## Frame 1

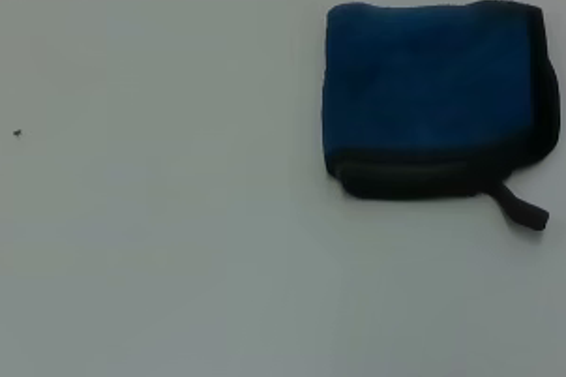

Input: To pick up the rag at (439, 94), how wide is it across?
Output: 116 mm
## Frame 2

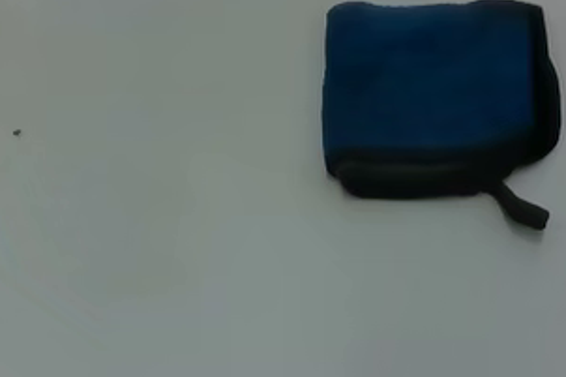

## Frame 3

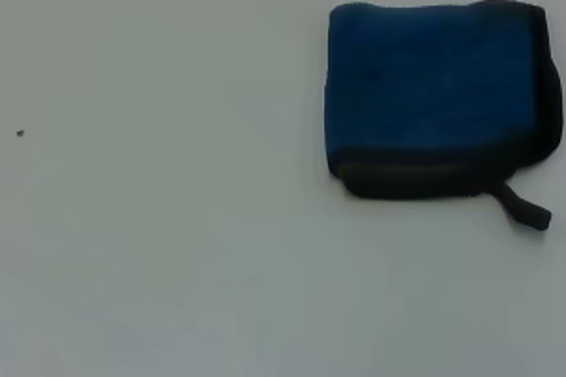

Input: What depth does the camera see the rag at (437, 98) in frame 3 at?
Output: 576 mm
